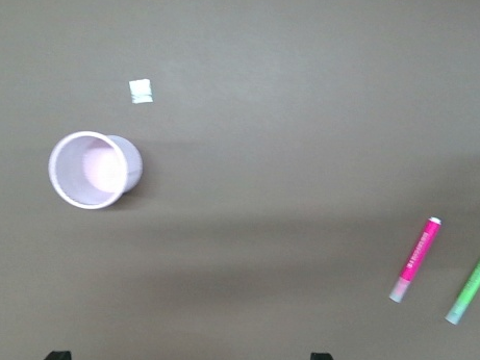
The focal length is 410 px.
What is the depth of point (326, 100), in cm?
54.2
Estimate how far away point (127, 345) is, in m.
0.61
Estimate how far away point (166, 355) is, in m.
0.61
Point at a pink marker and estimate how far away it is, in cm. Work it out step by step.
Position in the image: (433, 225)
Edges: (394, 299), (436, 218)
Size in the image = sqrt((436 - 394)^2 + (299 - 218)^2) = 91 px
Real size ≈ 13.1 cm
Distance from the camera = focal length * real size / size in the image = 410 * 13.1 / 91 = 59.0 cm
